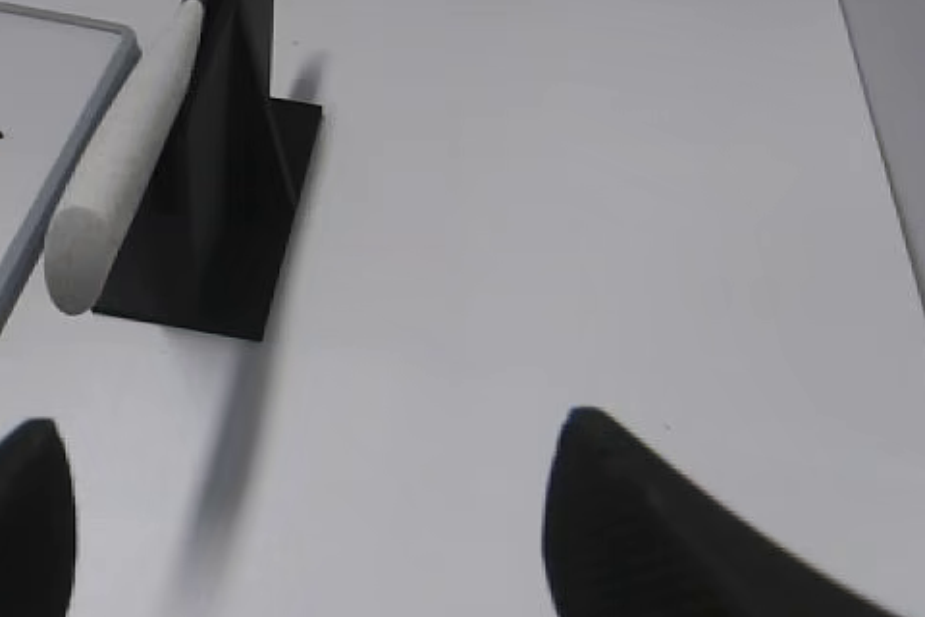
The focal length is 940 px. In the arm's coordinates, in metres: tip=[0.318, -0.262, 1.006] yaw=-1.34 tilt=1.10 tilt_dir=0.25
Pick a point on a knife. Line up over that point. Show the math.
Knife: at (132, 182)
Spot straight below the gripper: below the image
Gap right in the image: about -0.054 m
Gap up in the image: about 0.146 m
Image right, in the arm's axes = (cos(yaw), sin(yaw)) = (cos(-1.34), sin(-1.34)) = (0.229, -0.973)
Image up, in the arm's axes = (-sin(yaw), cos(yaw)) = (0.973, 0.229)
Move = gap right * image right + gap up * image up = -0.054 * (0.229, -0.973) + 0.146 * (0.973, 0.229) = (0.130, 0.086) m
New position = tip + move = (0.318, -0.262) + (0.130, 0.086) = (0.448, -0.176) m
Length of the move = sqrt(0.130^2 + 0.086^2) = 0.156 m
Lined up to begin with (within 0.02 m)? 0.156 >= 0.02, so no
